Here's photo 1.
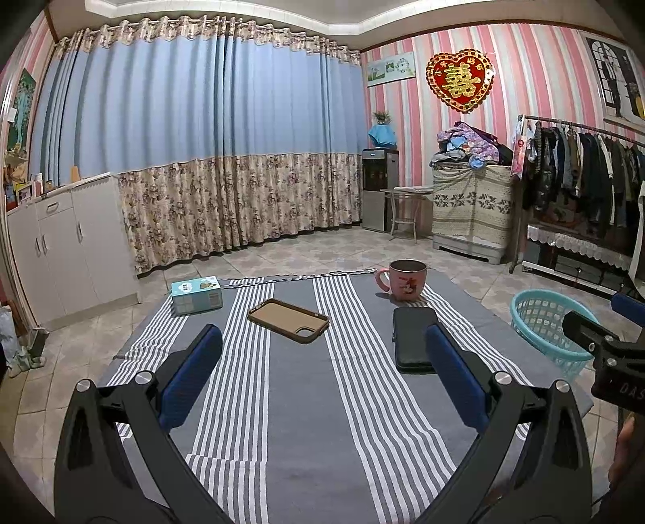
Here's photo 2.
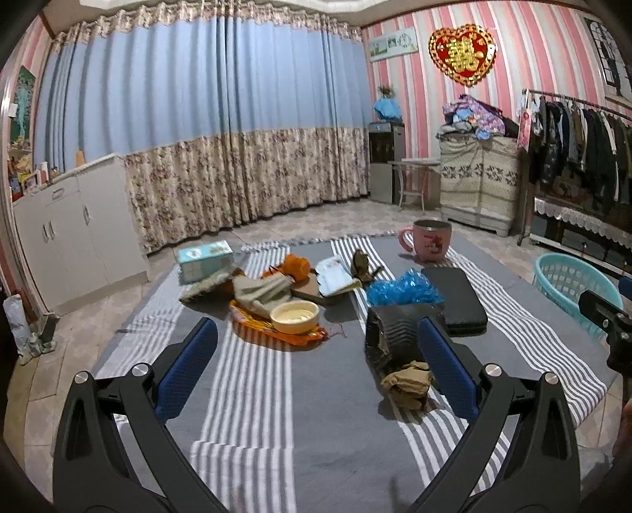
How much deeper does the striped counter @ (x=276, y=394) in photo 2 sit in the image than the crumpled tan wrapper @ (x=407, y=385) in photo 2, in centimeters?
The extra depth of the striped counter @ (x=276, y=394) in photo 2 over the crumpled tan wrapper @ (x=407, y=385) in photo 2 is 4.2cm.
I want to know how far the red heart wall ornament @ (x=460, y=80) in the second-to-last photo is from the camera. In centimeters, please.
The red heart wall ornament @ (x=460, y=80) in the second-to-last photo has a depth from the camera of 187.2cm.
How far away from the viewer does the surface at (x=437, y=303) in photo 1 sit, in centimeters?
Looking through the camera, the surface at (x=437, y=303) in photo 1 is about 46.5cm away.
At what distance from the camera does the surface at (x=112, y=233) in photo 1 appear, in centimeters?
The z-distance from the camera to the surface at (x=112, y=233) in photo 1 is 119.5cm.
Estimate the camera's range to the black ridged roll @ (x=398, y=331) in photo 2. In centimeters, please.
The scene depth at the black ridged roll @ (x=398, y=331) in photo 2 is 20.2cm.
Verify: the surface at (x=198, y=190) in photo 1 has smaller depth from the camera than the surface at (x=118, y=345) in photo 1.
no
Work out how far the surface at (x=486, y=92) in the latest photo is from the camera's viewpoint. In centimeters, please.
The depth of the surface at (x=486, y=92) in the latest photo is 162.8cm.
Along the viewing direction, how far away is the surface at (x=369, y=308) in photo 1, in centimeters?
The photo places the surface at (x=369, y=308) in photo 1 at a depth of 46.9cm.
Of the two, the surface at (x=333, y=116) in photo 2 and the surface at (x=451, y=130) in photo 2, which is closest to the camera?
Weighing the surface at (x=333, y=116) in photo 2 against the surface at (x=451, y=130) in photo 2 for camera distance, the nearer is the surface at (x=451, y=130) in photo 2.
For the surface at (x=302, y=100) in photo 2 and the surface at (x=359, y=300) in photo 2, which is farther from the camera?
Of the surface at (x=302, y=100) in photo 2 and the surface at (x=359, y=300) in photo 2, the one farther from the camera is the surface at (x=302, y=100) in photo 2.
